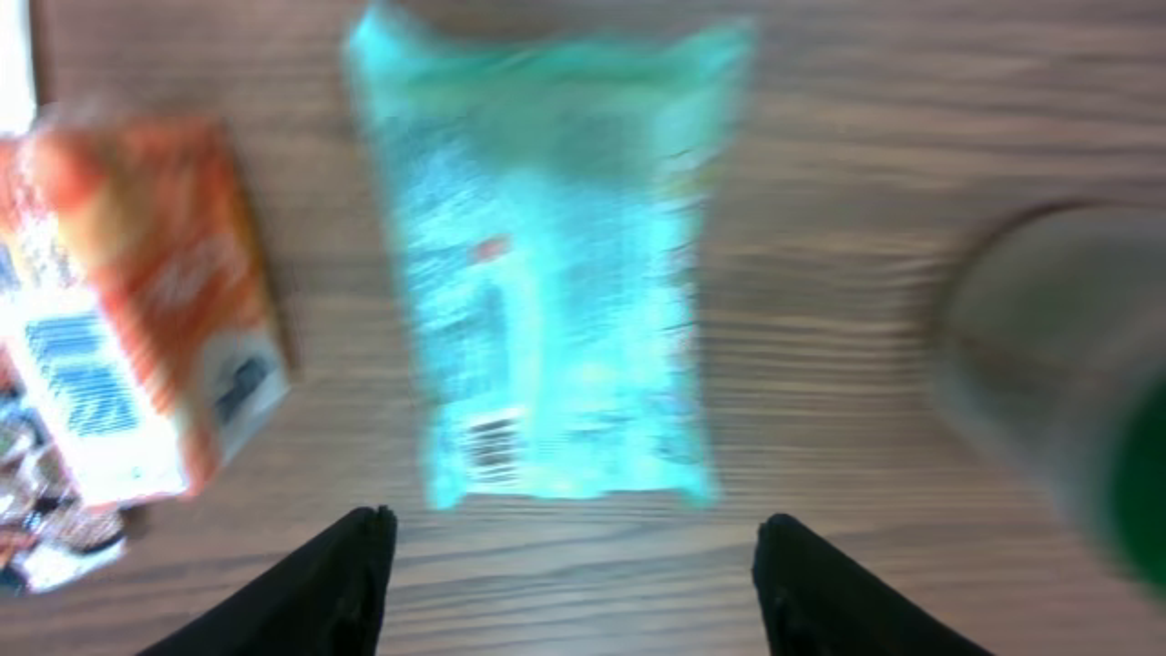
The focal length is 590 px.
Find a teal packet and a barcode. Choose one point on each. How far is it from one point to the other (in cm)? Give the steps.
Teal packet: at (549, 143), depth: about 11.9 cm
Barcode: at (75, 354), depth: about 10.8 cm
Gap in the image plane: about 9.6 cm
Depth gap = 11.9 - 10.8 = 1.1 cm
Total distance = sqrt(gap in the image plane^2 + depth gap^2) = sqrt(9.6^2 + 1.1^2) = 9.7 cm
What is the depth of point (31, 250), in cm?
10.0
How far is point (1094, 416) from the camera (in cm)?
11.0
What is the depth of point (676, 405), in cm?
14.8
